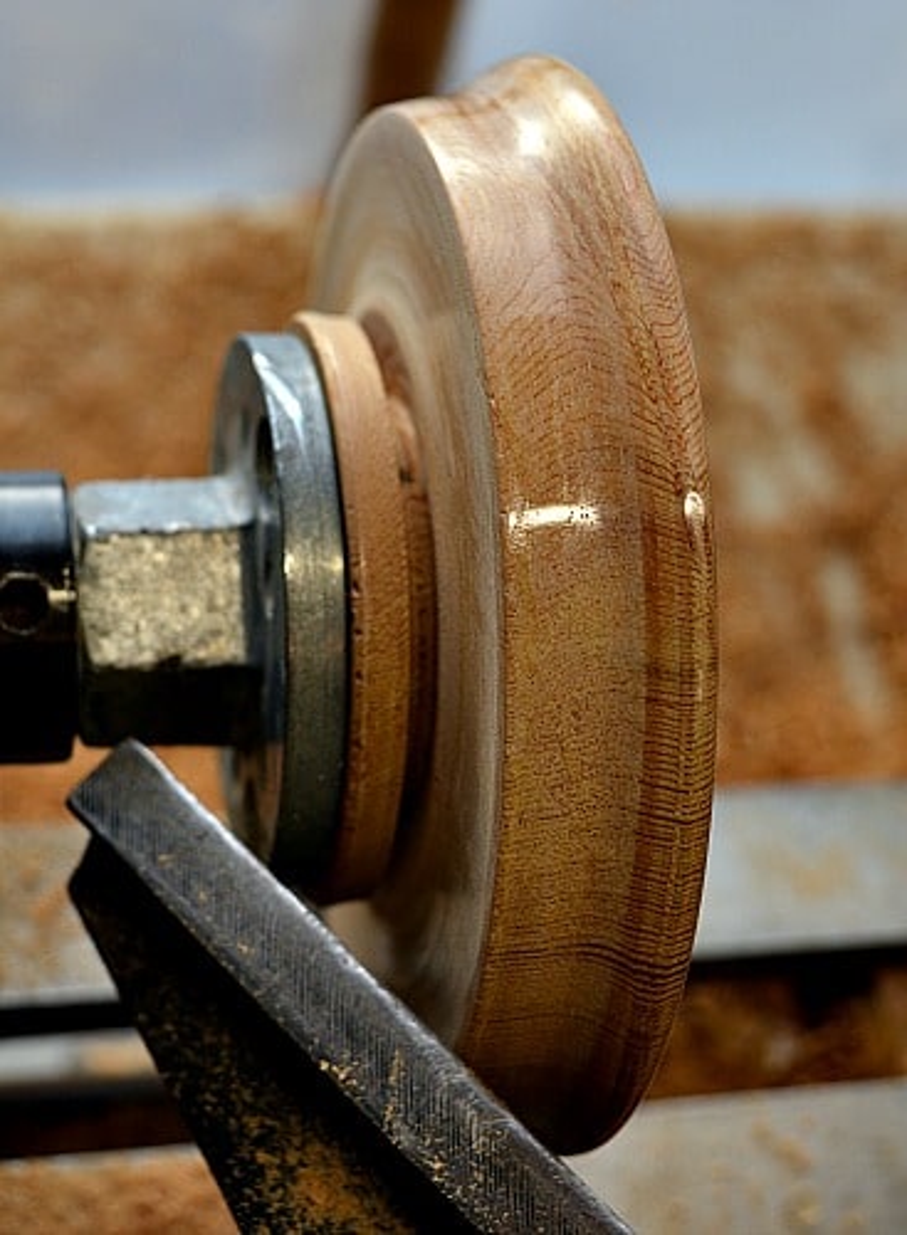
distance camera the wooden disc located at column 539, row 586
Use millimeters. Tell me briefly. Depth: 384 mm.
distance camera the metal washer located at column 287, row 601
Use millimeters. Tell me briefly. Depth: 426 mm.
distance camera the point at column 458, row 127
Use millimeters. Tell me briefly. Depth: 425 mm.
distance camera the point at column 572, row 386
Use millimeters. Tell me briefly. Depth: 387 mm.
